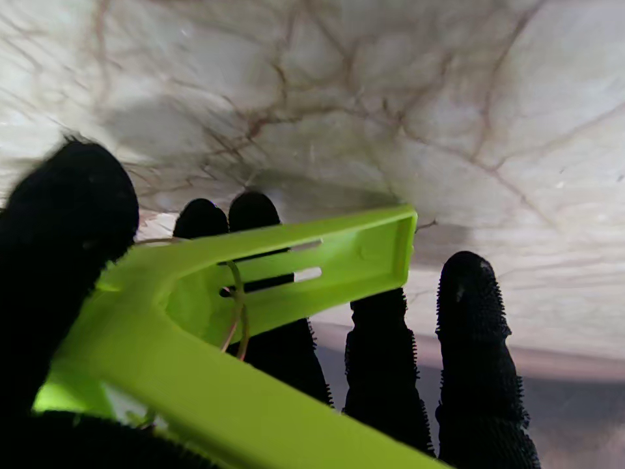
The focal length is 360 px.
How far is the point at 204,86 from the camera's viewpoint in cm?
7.6

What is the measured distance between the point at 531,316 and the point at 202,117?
230 mm

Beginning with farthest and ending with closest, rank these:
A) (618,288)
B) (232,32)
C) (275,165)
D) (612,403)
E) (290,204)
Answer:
(612,403), (618,288), (290,204), (275,165), (232,32)

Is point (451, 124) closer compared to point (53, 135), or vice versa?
point (451, 124)

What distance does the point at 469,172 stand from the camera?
9.0 centimetres

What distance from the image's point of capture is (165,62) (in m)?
0.07

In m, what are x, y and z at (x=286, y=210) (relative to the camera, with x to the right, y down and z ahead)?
(-0.009, -0.009, 0.130)

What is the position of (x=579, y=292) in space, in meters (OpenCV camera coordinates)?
(0.126, 0.028, 0.166)

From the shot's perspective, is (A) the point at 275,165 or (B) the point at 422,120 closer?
(B) the point at 422,120

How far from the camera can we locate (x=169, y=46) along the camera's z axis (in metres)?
0.07

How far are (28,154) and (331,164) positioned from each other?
0.339ft

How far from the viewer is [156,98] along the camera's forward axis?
0.08 metres

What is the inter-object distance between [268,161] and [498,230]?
7.9cm

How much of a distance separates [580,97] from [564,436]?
0.39 m

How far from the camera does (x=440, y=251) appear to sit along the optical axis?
145mm

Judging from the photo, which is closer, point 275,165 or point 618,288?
point 275,165

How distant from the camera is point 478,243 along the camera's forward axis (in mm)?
130

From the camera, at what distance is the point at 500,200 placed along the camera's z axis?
0.10 meters

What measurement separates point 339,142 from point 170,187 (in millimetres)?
70

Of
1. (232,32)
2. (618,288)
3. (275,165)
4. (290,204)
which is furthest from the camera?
(618,288)

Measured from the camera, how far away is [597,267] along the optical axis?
13.4cm

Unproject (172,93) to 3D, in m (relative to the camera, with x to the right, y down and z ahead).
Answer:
(-0.031, -0.031, 0.080)
